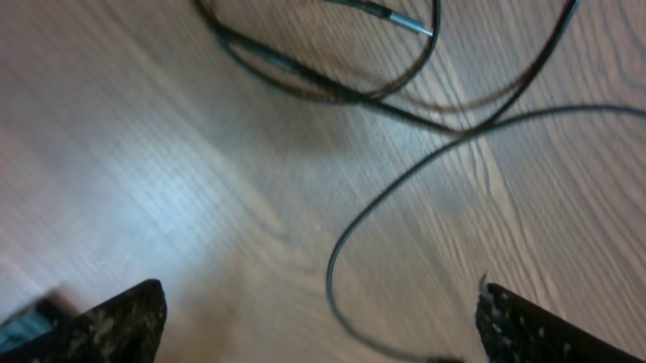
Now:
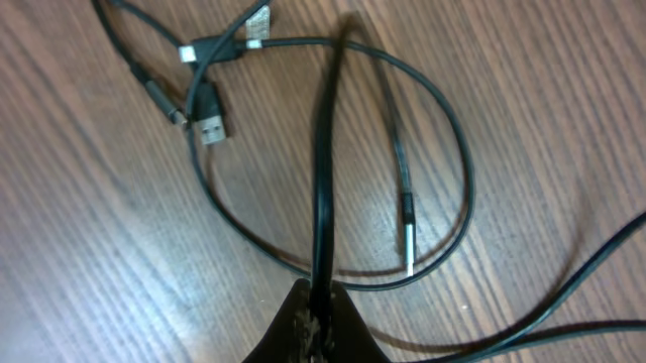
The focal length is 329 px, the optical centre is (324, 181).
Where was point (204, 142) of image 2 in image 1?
out of view
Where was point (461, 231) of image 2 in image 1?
[431, 48]
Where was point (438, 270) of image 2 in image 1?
[414, 85]
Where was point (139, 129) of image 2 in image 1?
out of view
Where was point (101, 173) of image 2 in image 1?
[123, 32]
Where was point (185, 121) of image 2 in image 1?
out of view
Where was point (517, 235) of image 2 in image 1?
[478, 48]
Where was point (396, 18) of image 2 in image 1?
out of view
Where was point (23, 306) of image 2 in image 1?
[91, 153]
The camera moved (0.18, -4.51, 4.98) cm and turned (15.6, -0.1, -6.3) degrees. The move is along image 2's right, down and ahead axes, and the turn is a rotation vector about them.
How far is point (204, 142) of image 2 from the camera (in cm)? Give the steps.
In image 1: out of view, so can't triangulate
Depth ≈ 17.0 cm
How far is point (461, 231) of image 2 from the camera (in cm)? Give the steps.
In image 1: (431, 48)
Lens distortion: small
Without the rotation = (431, 48) rotated by (-15.6, 0.1, 6.3) degrees = (433, 155)
Disparity in y = 155 - 231 = -76 px
Pixels from centre = 155 - 181 = -26 px
Depth = (focal length * move down - pixels from centre * move ahead) / disparity = (329 * (-4.51) - (-26) * 4.98) / (-76) = (-1483.79 - (-129.48)) / (-76) = -1354.31 / (-76) = 17.8 cm
